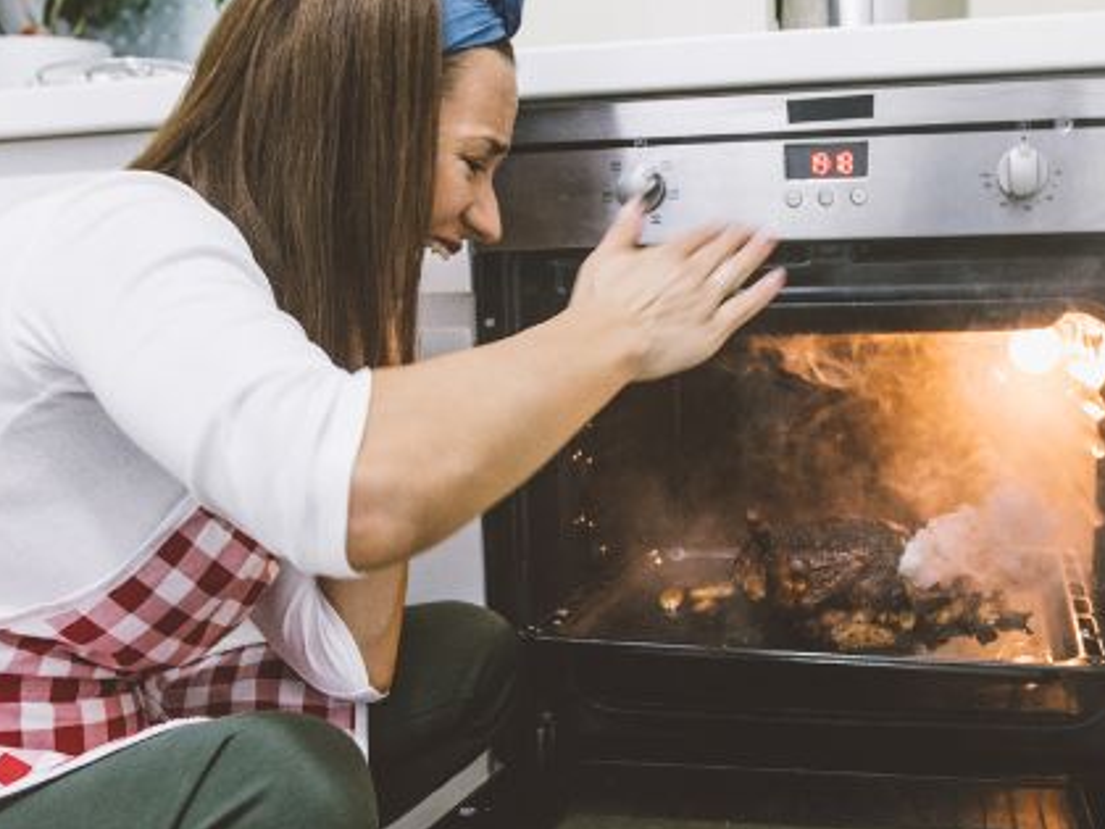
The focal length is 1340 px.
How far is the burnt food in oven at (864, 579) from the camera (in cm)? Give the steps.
Edge pixels: (748, 613), (1028, 615)
Actual size ≈ 26.2 cm
Size in pixels = √((1028 − 748)² + (615 − 613)²) = 280 px
Distance = focal length × actual size ÷ size in pixels = 1340 × 26.2 ÷ 280 = 125.4 cm
